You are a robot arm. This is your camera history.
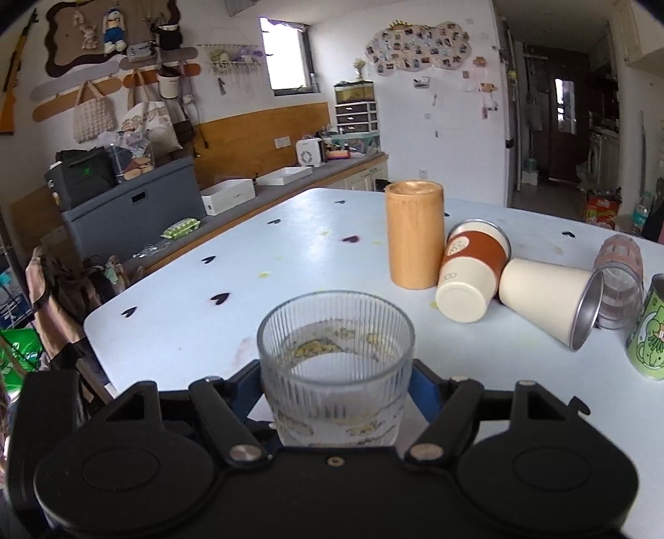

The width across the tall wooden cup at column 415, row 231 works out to 0.070 m.
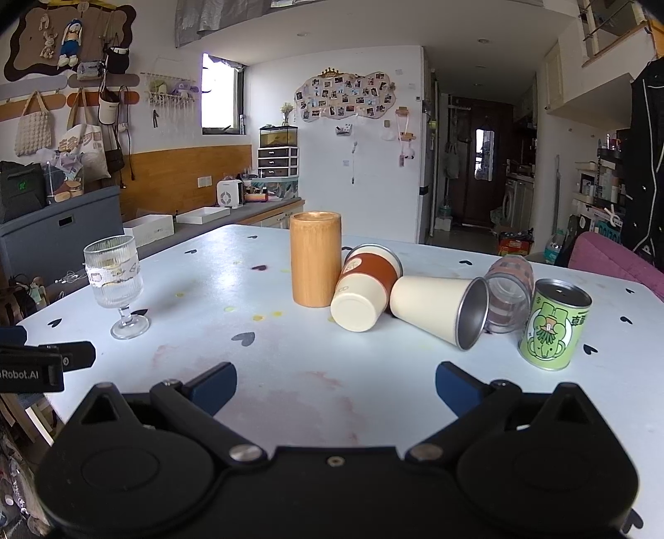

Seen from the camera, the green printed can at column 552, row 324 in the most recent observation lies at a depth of 0.272 m.
